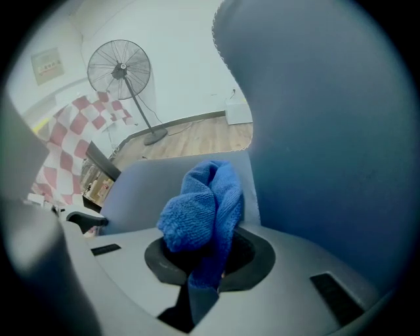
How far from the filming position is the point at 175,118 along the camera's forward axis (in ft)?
4.81

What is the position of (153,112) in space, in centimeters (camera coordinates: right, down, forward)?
(-96.0, -91.4, 133.8)

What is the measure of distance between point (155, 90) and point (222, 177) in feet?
5.64

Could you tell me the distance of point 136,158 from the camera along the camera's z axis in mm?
1118

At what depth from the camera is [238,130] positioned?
3.563 feet

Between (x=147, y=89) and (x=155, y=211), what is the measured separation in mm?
1738

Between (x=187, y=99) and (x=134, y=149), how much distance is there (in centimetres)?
111.5

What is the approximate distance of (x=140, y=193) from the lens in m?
0.20

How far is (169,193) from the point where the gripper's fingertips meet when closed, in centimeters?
11.3

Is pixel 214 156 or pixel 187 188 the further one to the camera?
pixel 214 156

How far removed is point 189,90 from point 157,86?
1.564 ft

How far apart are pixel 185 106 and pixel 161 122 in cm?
53.6

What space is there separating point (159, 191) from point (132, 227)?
95 mm

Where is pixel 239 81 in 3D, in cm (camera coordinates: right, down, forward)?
(3.8, -12.7, 11.6)

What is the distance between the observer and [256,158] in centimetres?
15.6

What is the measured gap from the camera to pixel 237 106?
39.95 inches

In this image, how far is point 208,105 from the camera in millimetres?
1316

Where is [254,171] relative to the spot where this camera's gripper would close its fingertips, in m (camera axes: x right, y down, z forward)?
(0.079, -0.047, 0.060)

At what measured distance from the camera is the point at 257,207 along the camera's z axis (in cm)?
13.6

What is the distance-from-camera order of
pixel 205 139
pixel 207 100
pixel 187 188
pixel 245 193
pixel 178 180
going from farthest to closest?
1. pixel 207 100
2. pixel 205 139
3. pixel 178 180
4. pixel 245 193
5. pixel 187 188

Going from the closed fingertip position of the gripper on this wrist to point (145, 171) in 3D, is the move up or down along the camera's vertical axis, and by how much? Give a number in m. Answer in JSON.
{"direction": "up", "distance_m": 0.046}

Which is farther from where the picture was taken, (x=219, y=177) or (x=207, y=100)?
(x=207, y=100)

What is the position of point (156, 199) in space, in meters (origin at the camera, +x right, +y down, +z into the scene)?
(-0.114, 0.064, 0.180)

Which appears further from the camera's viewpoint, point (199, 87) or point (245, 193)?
point (199, 87)

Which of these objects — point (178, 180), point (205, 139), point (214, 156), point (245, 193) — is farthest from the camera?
point (205, 139)

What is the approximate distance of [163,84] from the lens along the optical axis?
103.2 cm

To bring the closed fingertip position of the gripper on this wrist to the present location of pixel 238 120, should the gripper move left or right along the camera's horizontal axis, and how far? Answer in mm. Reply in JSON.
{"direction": "right", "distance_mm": 312}
